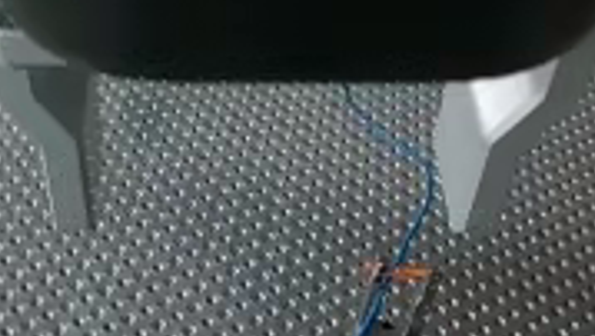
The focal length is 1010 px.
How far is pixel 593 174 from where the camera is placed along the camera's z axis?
0.839 m

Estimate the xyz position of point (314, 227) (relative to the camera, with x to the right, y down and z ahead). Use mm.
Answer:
(12, 43, 734)

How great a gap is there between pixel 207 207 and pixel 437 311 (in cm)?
17.6

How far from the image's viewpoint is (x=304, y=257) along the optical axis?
709 millimetres

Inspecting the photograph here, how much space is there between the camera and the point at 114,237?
691 millimetres

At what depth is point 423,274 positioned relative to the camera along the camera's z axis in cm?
47.9

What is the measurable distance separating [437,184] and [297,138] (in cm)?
11.5

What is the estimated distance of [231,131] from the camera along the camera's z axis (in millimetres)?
807

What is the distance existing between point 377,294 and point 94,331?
217 mm

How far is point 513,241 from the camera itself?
29.89 inches

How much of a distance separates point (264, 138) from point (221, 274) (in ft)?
0.528

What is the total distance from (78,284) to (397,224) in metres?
0.241

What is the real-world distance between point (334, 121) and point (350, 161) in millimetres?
50

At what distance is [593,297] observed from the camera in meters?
0.727

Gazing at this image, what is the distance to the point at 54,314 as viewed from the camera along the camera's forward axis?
24.74 inches

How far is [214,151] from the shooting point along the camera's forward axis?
0.783m

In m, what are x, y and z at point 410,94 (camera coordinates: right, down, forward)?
(0.097, -0.064, 0.889)

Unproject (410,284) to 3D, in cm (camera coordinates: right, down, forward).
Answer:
(5.3, 5.5, 48.4)
